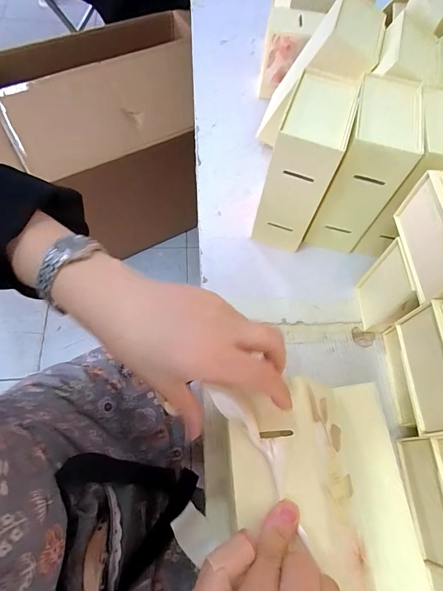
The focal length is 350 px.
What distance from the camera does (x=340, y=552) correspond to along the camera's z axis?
0.767ft

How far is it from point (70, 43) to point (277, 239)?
1.066m

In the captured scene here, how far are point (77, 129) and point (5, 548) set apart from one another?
3.084 feet

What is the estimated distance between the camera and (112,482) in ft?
1.317

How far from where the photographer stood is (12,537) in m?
0.231

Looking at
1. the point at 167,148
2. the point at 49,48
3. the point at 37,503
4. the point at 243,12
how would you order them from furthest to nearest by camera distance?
the point at 49,48, the point at 167,148, the point at 243,12, the point at 37,503

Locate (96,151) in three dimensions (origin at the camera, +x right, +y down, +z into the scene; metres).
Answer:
(-0.336, -0.388, 0.943)

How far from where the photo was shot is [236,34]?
25.41 inches

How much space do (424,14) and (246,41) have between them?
0.317 m

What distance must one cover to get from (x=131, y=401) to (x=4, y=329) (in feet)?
2.725

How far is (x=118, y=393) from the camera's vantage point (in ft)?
1.838

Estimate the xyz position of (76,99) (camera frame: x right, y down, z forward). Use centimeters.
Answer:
(-37.5, -50.6, 90.6)

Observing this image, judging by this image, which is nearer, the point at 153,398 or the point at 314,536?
the point at 314,536

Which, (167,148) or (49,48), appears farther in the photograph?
(49,48)

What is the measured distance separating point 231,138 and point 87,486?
48.9 centimetres

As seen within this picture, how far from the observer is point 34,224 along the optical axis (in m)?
0.256

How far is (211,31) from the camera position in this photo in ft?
2.095

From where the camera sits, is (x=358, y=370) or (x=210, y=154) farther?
(x=210, y=154)

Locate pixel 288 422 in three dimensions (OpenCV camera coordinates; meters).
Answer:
(0.049, 0.091, 0.253)

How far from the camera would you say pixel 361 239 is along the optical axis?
421 millimetres

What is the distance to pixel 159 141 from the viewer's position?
921 mm

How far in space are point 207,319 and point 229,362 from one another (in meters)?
0.031

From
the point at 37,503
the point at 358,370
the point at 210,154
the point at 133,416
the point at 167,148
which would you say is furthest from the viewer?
the point at 167,148
